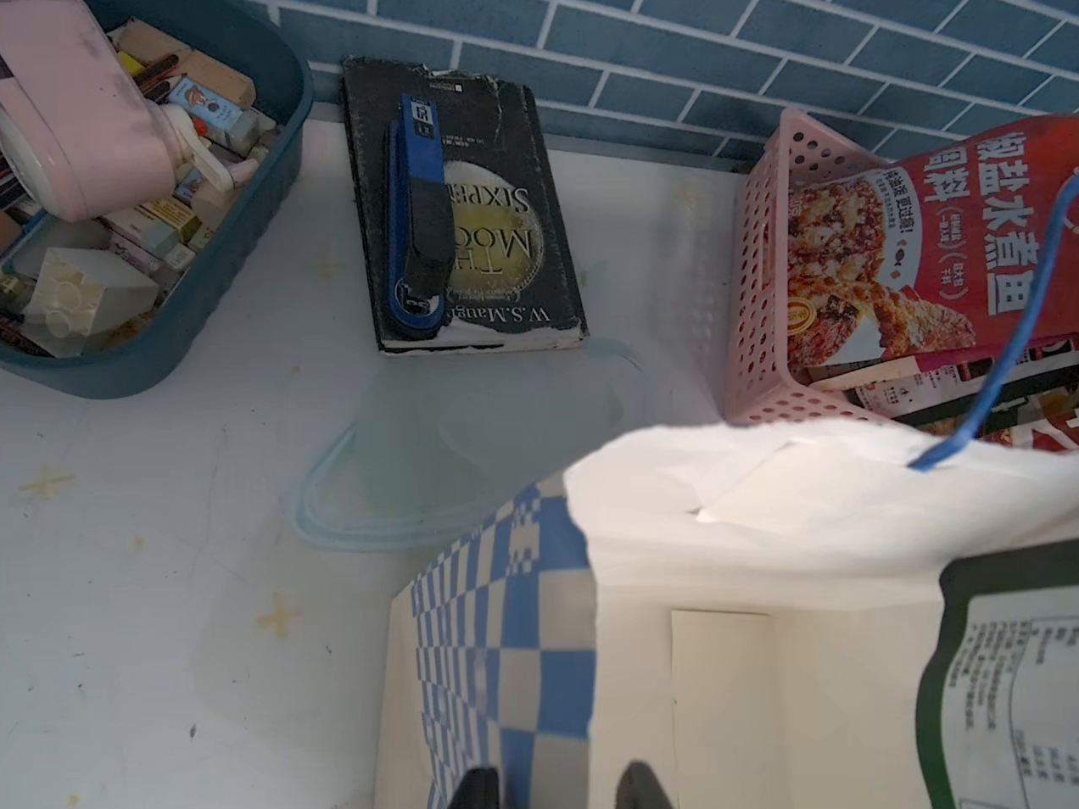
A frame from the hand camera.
The span of the black book from edge to edge is 0.150 m.
Along its longest axis, the black book measures 0.211 m.
The straight-line distance between the red-and-brown packet at (912, 250) and the black book at (511, 306) is 0.298 m.
Depth-wise, of the red-and-brown packet at (912, 250) and the pink perforated basket, the nearer is the red-and-brown packet.
The distance from the camera to the black book comes out to 0.404 m.
